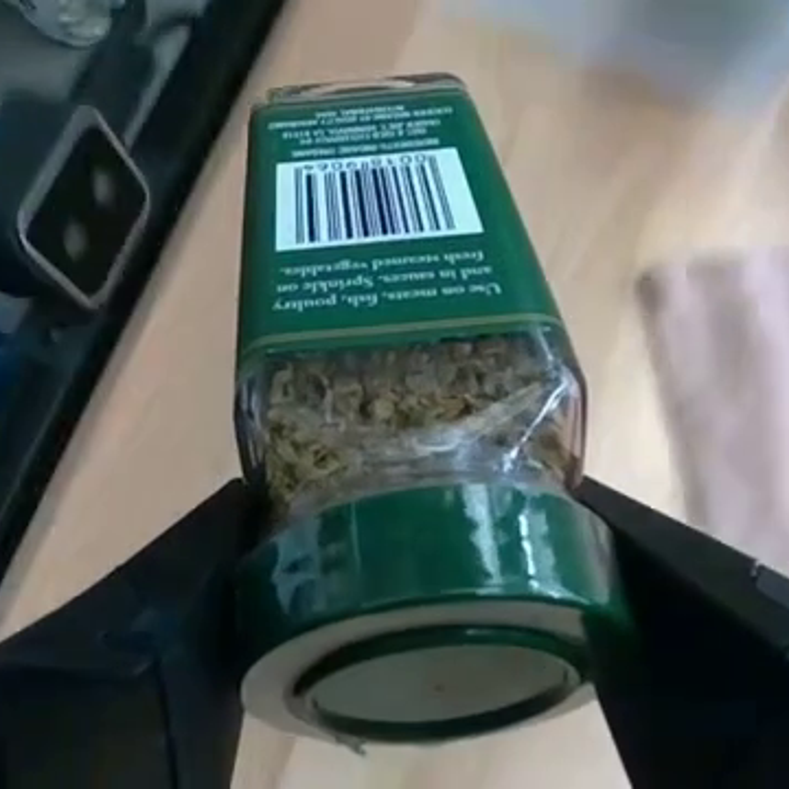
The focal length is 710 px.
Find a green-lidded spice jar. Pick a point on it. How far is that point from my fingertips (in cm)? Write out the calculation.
Where the fingertips would meet: at (403, 517), depth ≈ 10.9 cm
Green-lidded spice jar: at (430, 573), depth ≈ 6.4 cm
Ahead = object depth − fingertip depth = 6.4 − 10.9 = -4.5 cm
Right of the fingertips ≈ -0.2 cm
Down from the fingertips ≈ -0.2 cm
Distance = √(ahead² + right² + down²) = √((-4.5)² + (-0.2)² + (-0.2)²) = 4.5 cm
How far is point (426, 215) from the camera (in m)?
0.10
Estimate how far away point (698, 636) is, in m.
0.07
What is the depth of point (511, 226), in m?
0.10
